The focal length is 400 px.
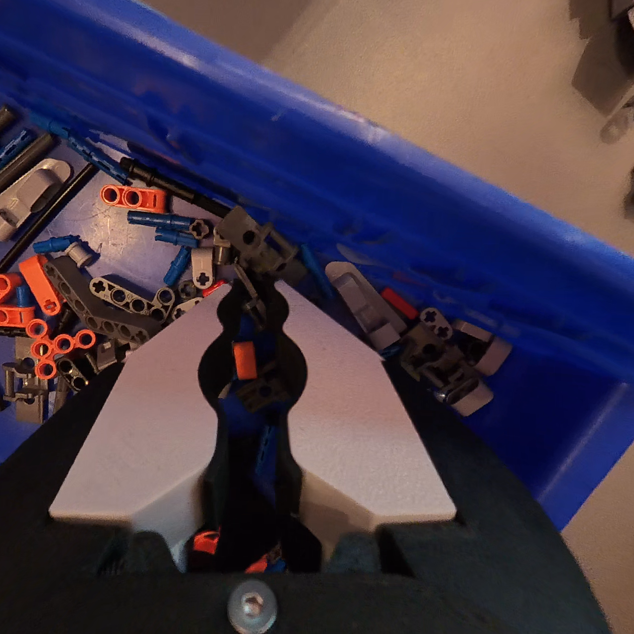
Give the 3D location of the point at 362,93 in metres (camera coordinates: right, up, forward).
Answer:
(0.014, 0.079, 0.151)

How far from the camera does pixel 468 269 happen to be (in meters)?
0.09

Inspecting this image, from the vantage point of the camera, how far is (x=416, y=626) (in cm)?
4.9

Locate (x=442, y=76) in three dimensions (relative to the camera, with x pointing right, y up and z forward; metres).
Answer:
(0.042, 0.084, 0.154)

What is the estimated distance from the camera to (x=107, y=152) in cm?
13.9

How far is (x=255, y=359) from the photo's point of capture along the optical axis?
0.16 meters

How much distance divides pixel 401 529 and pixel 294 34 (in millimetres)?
155

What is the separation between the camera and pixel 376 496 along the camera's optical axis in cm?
6.7

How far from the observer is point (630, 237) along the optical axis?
17.4 cm

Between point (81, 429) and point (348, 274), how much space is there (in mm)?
109

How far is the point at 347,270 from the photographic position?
0.16 m

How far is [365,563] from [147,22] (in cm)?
7.7

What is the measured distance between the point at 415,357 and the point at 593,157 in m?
0.10

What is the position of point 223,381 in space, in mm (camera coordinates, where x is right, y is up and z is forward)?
(-26, -17, 104)

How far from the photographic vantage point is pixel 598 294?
0.233 feet

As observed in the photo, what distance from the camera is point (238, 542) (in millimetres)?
165

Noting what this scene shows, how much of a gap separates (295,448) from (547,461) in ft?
0.32
